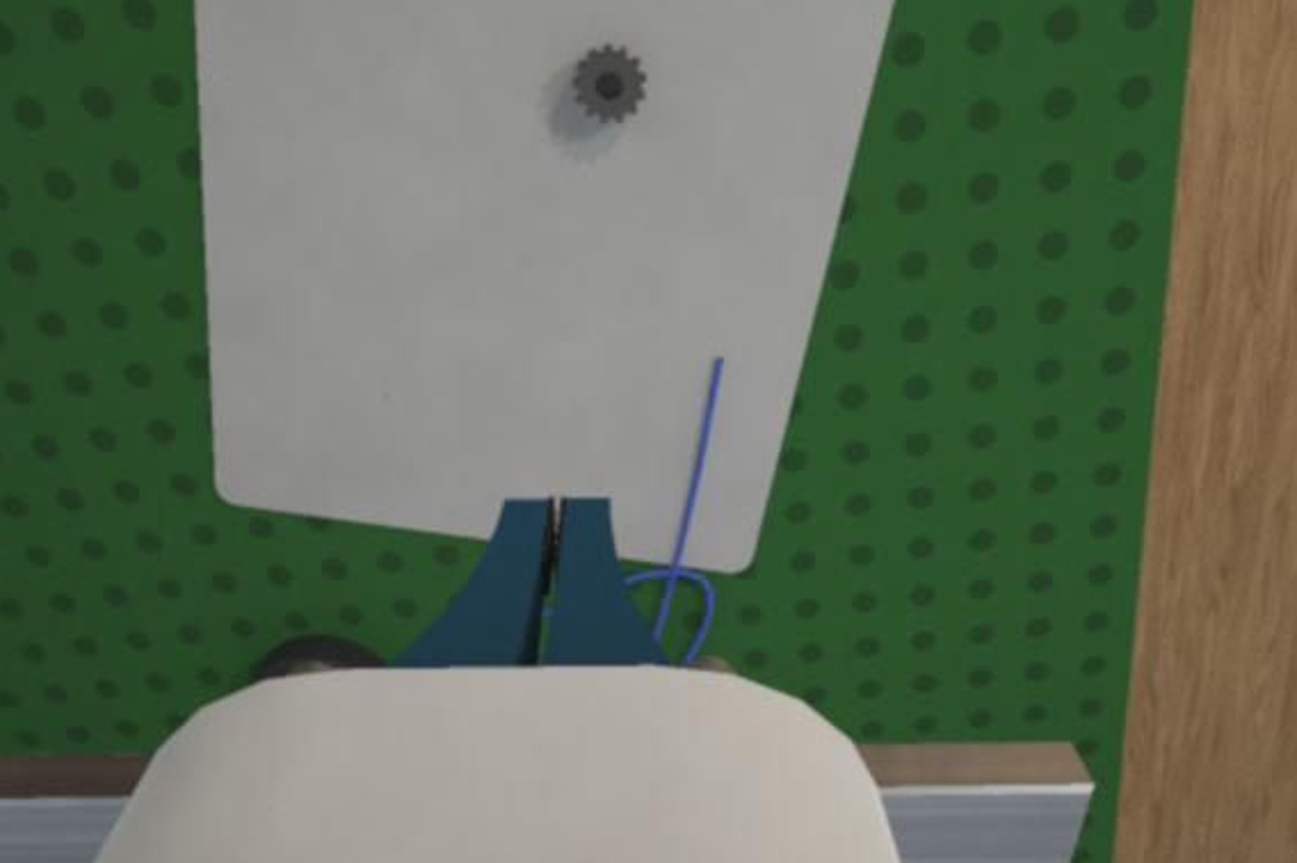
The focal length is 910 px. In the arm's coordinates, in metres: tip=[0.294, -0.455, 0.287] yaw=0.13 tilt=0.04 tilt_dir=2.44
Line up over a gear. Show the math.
Gear: at (601, 99)
Spot straight below the gripper: (617, 146)
Error right in the picture: about -0.007 m
Error up in the picture: about 0.023 m
Picture right, in the arm's axes = (cos(yaw), sin(yaw)) = (cos(0.13), sin(0.13)) = (0.992, 0.130)
Picture up, in the arm's axes = (-sin(yaw), cos(yaw)) = (-0.130, 0.992)
Move = error right * picture right + error up * picture up = -0.007 * (0.992, 0.130) + 0.023 * (-0.130, 0.992) = (-0.010, 0.022) m
Goal = tip + move = (0.294, -0.455) + (-0.010, 0.022) = (0.284, -0.433) m
Distance to move = sqrt((-0.010)^2 + 0.022^2) = 0.024 m
Lined up before the move (within 0.02 m)? 0.024 >= 0.02, so no
